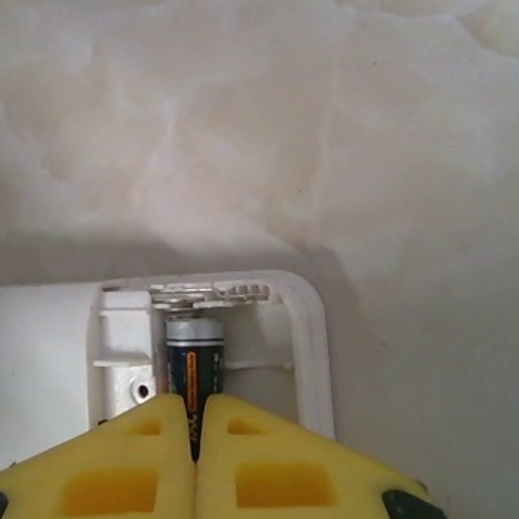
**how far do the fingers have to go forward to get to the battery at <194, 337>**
About 0.8 cm, forward only.

